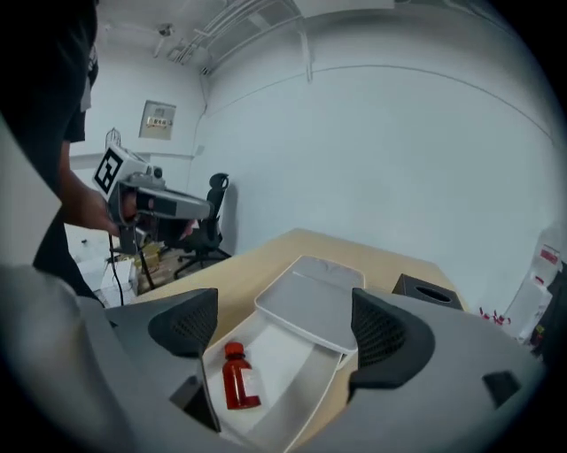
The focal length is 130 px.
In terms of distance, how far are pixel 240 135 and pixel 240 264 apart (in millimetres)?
1416

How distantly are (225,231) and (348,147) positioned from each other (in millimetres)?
1723

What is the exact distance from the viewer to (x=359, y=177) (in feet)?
2.61

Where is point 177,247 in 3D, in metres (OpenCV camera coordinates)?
(-1.267, 0.293, 1.370)

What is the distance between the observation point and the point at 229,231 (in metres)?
1.74

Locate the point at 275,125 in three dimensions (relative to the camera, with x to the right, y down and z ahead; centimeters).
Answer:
(-6.2, -89.3, 105.3)

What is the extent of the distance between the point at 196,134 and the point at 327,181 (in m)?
2.25

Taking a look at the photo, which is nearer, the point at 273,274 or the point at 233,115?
the point at 273,274

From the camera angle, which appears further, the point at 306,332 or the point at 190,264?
the point at 190,264

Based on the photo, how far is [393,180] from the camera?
67.5 cm

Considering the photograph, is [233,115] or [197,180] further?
[197,180]

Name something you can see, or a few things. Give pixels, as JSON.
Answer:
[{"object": "small red bottle", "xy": [235, 378]}, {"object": "white box", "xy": [313, 389]}, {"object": "black tissue box", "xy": [428, 287]}]

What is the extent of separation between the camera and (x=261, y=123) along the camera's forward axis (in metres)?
1.12

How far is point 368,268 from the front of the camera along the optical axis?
539mm

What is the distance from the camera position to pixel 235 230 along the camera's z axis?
1.66m

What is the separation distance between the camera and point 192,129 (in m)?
1.65

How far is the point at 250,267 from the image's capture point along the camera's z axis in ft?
1.65

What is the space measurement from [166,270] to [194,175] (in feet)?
5.22
